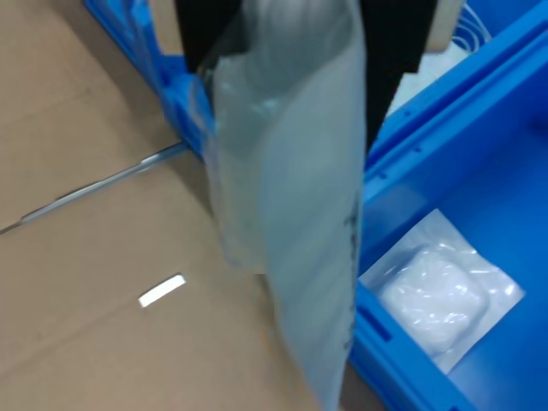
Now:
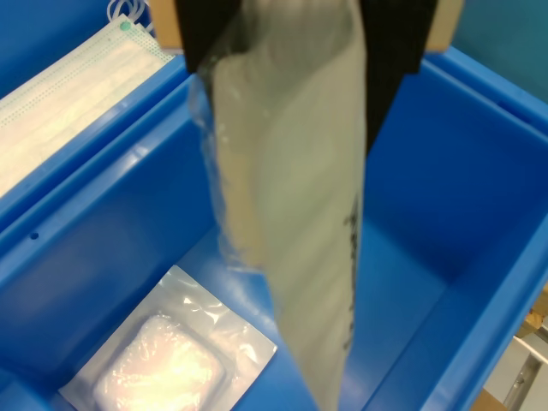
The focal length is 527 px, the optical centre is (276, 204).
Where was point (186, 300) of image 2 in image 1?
[442, 244]
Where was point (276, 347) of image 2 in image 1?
[524, 291]
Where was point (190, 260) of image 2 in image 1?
[442, 210]
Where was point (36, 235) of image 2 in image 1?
[413, 155]
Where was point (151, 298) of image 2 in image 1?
[413, 235]
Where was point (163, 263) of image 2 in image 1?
[427, 207]
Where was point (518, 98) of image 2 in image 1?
out of view
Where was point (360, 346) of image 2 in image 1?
out of view
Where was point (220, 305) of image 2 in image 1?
[471, 250]
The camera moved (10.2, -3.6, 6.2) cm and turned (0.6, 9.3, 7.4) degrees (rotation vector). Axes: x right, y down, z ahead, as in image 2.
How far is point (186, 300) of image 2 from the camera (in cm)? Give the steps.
Same point in image 1: (442, 244)
Lens distortion: small
With the camera's turn undone = (442, 244) rotated by (-0.6, -9.3, -7.4) degrees = (356, 232)
Disparity in x = 356 - 186 = 170 px
Pixels from centre = 356 - 276 = 80 px
Depth = (focal length * move right - pixels from centre * move ahead) / disparity = (527 * 10.2 - 80 * 6.2) / 170 = (5375.4 - 496) / 170 = 4879.4 / 170 = 28.7 cm
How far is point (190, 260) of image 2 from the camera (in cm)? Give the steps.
Same point in image 1: (442, 210)
Lens distortion: small
With the camera's turn undone = (442, 210) rotated by (-0.6, -9.3, -7.4) degrees = (352, 200)
Disparity in x = 352 - 190 = 162 px
Pixels from centre = 352 - 276 = 76 px
Depth = (focal length * move right - pixels from centre * move ahead) / disparity = (527 * 10.2 - 76 * 6.2) / 162 = (5375.4 - 471.2) / 162 = 4904.2 / 162 = 30.3 cm
